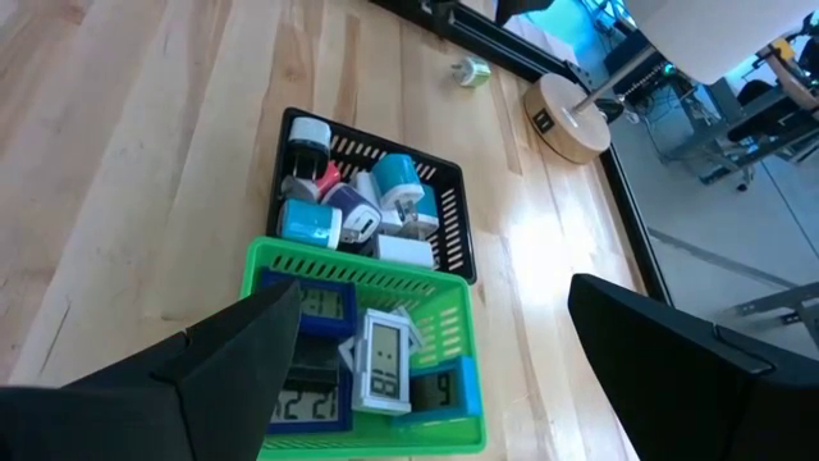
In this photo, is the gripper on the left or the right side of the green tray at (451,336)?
left
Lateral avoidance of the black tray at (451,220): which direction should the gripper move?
left
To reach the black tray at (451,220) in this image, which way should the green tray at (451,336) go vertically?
up
